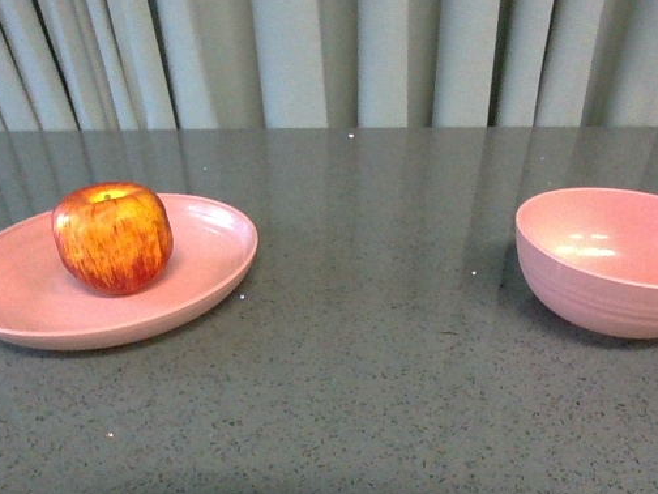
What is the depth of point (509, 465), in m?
0.23
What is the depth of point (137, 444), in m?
0.24
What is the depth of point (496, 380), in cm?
28.3
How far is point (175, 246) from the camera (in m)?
0.35
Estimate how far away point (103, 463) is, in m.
0.24
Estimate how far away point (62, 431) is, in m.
0.25
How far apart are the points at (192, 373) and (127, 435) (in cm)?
5.0
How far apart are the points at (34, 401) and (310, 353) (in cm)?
15.0
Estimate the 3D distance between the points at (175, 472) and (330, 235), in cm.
25.5
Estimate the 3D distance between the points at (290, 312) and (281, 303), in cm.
1.3
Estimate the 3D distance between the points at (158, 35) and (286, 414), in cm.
58.7
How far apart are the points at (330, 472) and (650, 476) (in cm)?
14.4
